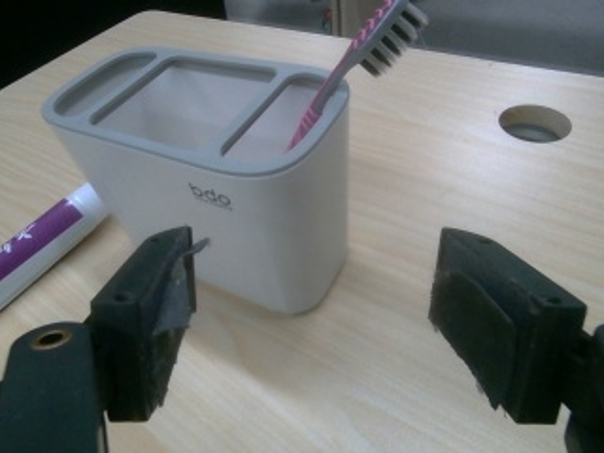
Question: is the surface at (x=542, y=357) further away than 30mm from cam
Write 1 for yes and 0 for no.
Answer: 1

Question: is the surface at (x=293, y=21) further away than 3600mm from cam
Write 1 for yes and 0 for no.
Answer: 0

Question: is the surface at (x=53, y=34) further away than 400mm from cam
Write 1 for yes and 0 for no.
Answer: 1

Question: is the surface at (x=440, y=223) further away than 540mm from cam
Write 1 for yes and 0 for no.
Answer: 0

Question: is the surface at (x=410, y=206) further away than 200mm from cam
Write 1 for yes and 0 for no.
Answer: 1

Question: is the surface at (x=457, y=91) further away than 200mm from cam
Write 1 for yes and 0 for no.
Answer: 1

